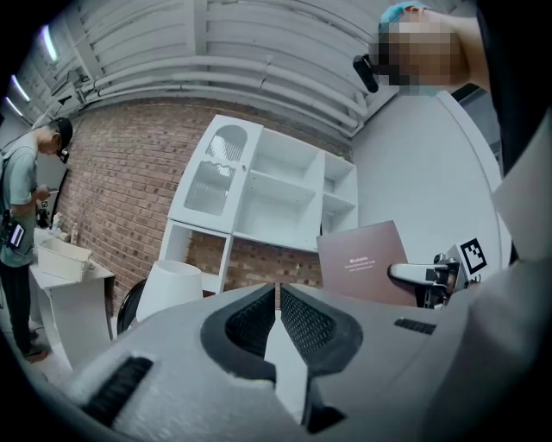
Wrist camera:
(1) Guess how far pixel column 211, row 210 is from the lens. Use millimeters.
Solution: 531 mm
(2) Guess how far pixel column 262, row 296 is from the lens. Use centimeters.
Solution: 8.7 cm
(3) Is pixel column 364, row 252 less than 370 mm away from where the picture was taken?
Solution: yep
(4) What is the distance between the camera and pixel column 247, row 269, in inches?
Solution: 32.2 in
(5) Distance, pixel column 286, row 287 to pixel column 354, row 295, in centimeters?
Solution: 16.2 cm
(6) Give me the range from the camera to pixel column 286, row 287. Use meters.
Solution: 0.100 m
